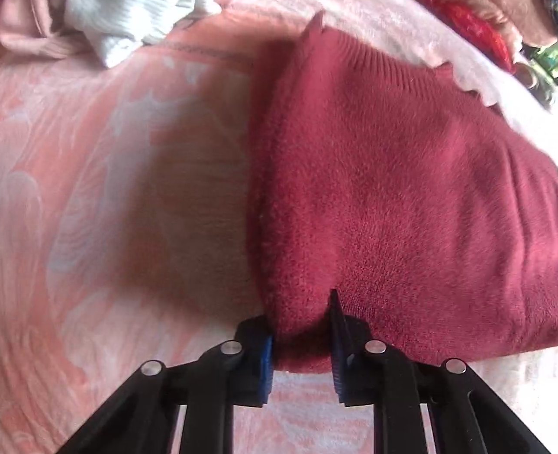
Q1. Give a pixel on a red cloth, and its distance along the optical axis in cm.
A1. (471, 29), 34.3 centimetres

